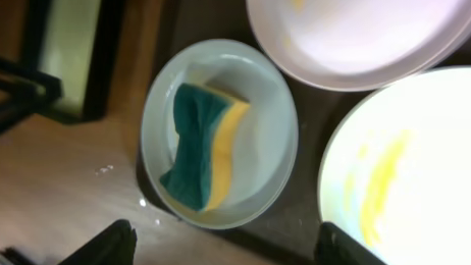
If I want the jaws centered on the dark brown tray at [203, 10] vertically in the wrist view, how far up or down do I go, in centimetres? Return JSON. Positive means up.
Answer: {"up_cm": 2.3}
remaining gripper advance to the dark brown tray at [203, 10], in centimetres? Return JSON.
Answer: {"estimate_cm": 32.7}
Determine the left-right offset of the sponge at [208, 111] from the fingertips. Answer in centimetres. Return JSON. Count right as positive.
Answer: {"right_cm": -1.5}
